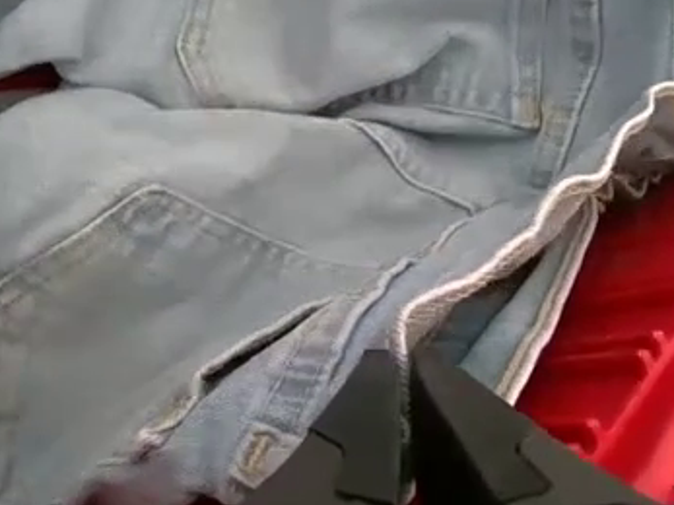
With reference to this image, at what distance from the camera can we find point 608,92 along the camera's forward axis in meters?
0.265

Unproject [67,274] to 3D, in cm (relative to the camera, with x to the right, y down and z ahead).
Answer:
(-9.8, 0.8, 22.6)

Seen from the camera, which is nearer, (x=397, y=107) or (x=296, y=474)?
(x=296, y=474)

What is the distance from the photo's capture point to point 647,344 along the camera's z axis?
151 millimetres

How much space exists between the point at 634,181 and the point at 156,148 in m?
0.176

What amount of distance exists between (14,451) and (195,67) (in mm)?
167

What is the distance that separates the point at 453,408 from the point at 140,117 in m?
0.213

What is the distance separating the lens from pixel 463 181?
29.4 cm

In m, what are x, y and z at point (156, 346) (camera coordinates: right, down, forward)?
(-0.070, 0.037, 0.243)

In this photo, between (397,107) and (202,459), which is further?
(397,107)

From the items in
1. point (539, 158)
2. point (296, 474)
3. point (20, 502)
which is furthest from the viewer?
point (539, 158)

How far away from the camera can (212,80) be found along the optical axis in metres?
0.272

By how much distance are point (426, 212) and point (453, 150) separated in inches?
1.25

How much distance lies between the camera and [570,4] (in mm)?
266

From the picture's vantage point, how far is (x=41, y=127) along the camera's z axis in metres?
0.228

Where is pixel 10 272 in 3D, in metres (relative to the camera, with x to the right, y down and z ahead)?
(-0.113, 0.007, 0.216)

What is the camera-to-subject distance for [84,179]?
0.757 feet

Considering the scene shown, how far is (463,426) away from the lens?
0.073 metres

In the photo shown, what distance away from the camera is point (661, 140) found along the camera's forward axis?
7.85 inches

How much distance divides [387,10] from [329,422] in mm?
226

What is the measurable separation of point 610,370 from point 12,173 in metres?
0.198

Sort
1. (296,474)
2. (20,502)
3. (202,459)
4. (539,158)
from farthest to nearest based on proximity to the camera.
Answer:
(539,158) > (20,502) > (202,459) > (296,474)

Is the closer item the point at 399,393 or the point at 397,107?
the point at 399,393
